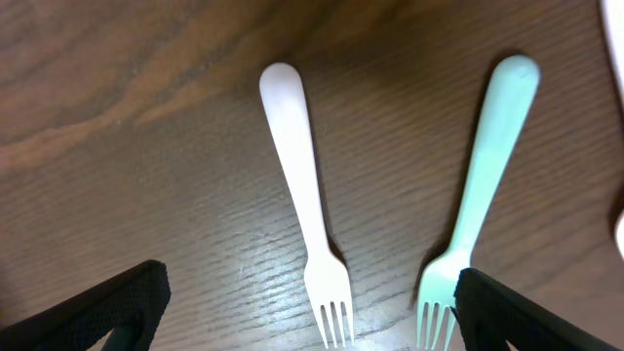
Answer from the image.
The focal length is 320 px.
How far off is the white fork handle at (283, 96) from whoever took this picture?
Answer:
167 millimetres
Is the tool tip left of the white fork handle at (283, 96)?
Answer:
no
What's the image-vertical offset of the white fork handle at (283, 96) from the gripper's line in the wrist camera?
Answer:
up: 39 millimetres
